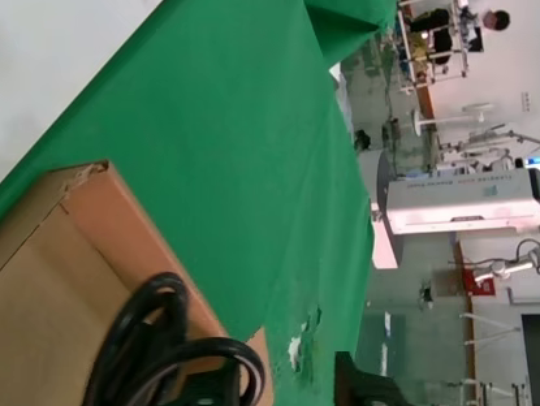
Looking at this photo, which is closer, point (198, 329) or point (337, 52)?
point (198, 329)

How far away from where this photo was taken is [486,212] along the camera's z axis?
113.91 inches

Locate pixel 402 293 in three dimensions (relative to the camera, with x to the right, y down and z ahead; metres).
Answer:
(1.159, 0.788, 4.515)

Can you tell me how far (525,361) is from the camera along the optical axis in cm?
676.9

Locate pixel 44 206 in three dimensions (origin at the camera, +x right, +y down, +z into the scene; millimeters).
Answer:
(-113, 2, 254)

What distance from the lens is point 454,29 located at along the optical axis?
203.27 inches

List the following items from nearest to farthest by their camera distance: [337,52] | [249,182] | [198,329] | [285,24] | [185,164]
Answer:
[198,329] < [185,164] < [249,182] < [285,24] < [337,52]

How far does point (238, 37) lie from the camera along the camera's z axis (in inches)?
21.25

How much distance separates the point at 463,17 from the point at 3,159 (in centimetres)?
557.7

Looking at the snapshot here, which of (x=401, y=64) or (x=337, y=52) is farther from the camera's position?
(x=401, y=64)

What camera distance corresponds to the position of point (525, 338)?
700.3cm

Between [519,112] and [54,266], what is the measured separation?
6490mm

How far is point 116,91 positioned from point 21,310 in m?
0.16

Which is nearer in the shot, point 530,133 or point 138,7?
point 138,7

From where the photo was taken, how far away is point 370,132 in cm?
421.9

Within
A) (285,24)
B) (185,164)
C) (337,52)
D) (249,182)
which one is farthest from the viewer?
(337,52)

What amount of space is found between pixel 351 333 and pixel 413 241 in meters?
4.52

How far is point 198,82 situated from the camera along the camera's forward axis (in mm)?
461

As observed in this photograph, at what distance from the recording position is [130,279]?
0.35 m

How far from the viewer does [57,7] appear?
0.31 meters

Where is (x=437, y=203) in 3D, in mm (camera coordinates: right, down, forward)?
(965, 2, 2949)

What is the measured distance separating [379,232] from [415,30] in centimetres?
320.2

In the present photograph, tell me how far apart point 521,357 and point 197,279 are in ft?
24.53
